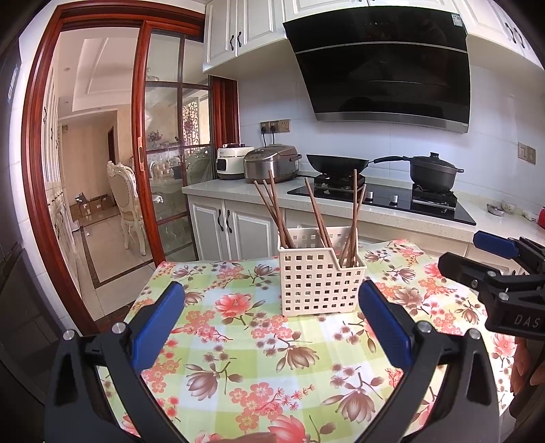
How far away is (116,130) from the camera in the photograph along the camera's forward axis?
11.309 ft

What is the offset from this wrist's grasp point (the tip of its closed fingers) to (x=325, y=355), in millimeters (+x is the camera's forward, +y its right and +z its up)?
(145, 85, -172)

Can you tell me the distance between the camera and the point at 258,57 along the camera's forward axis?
1014 mm

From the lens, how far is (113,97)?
2.885 m

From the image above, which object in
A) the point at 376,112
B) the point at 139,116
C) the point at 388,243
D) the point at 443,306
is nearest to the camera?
the point at 443,306

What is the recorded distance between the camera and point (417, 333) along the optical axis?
6.1 cm

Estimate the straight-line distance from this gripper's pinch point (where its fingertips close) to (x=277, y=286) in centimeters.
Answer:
34.6

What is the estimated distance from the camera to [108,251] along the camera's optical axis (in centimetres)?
215.1

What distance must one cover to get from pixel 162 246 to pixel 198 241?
28.9cm

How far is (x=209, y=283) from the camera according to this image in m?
0.473

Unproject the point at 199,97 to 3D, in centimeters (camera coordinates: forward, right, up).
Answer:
(138.7, -57.6, 100.7)

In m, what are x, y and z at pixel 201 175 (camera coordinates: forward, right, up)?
(1.610, -0.570, 0.396)

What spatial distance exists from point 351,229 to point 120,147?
5097mm

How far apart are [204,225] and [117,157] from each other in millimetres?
4188

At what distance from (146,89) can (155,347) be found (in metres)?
1.562

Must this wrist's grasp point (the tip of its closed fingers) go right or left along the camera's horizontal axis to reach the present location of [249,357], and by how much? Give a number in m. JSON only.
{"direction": "left", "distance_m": 0.035}

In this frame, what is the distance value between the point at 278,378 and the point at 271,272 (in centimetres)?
29.0

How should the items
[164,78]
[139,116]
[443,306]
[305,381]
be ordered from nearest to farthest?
[305,381] → [443,306] → [139,116] → [164,78]

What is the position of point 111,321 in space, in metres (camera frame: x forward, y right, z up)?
(1.101, -1.200, -0.730)

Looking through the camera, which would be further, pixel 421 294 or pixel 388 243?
pixel 388 243

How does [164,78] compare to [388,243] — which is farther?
[164,78]

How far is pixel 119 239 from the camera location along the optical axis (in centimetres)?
251.6

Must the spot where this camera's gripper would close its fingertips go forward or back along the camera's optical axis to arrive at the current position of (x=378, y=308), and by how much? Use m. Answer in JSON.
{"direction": "back", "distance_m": 0.043}

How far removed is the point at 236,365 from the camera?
0.880ft

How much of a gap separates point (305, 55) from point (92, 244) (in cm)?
354.7

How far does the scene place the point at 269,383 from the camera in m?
0.237

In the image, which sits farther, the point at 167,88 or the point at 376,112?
the point at 167,88
